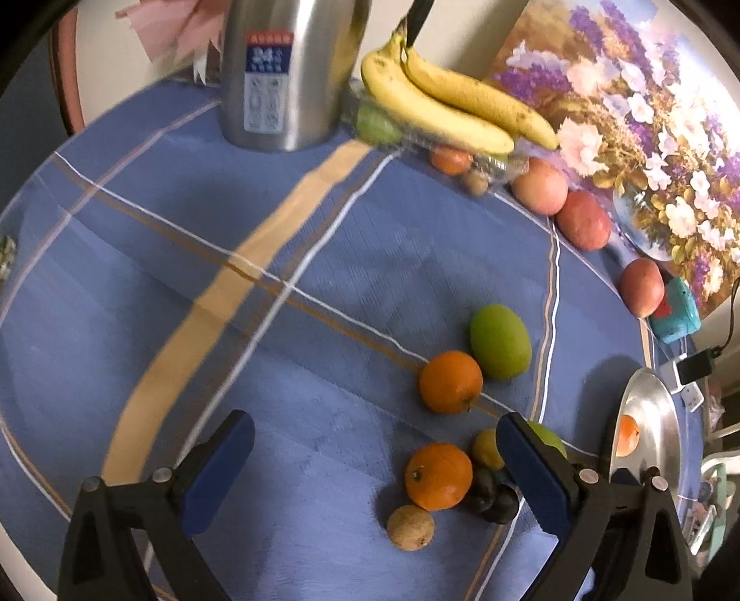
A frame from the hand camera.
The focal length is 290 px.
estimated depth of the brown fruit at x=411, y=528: 10.9 cm
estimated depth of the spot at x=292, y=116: 21.0 cm
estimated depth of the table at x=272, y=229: 19.2 cm
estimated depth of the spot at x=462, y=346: 18.6 cm
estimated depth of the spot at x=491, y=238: 24.6 cm
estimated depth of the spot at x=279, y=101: 19.2 cm
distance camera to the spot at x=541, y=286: 23.7 cm
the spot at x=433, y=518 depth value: 11.8 cm
